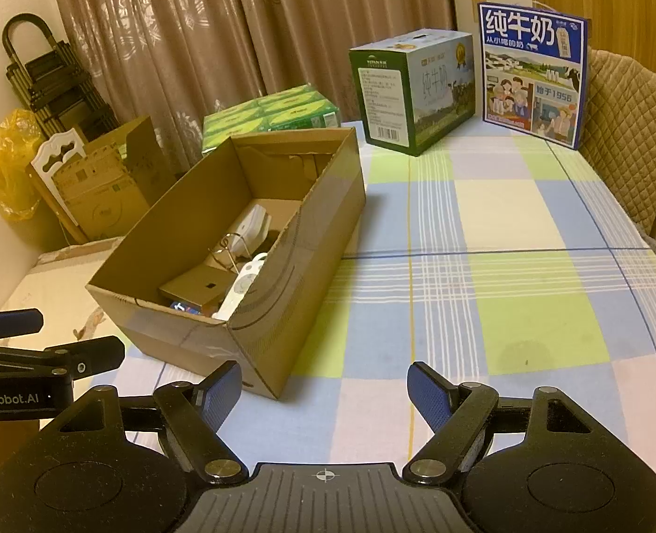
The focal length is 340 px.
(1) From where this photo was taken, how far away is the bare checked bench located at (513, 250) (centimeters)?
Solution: I'd estimate 41.3 cm.
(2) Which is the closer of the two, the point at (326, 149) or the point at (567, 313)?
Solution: It's the point at (567, 313).
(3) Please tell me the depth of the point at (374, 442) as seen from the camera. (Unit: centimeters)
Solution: Looks like 28.3 cm.
